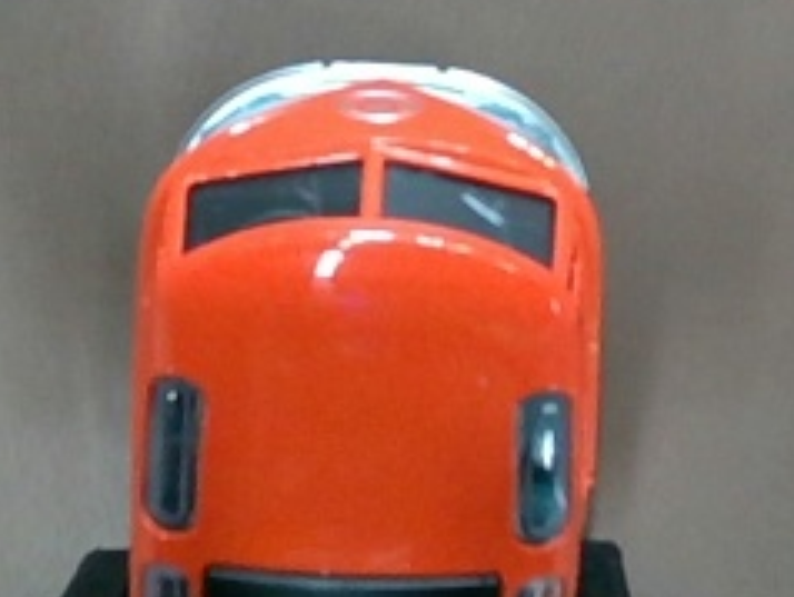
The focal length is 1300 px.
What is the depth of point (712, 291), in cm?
16.0
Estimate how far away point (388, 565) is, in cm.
12.3
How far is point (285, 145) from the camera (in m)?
0.127
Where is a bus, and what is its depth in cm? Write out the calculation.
Position in the image: (368, 301)
Opposite edges: (135, 483), (589, 492)
Apparent span = √((589 − 135)² + (492 − 483)²) = 454 px
True span ≈ 4.4 cm
Depth = focal length × true span ÷ apparent span = 1300 × 4.4 ÷ 454 = 12.6 cm
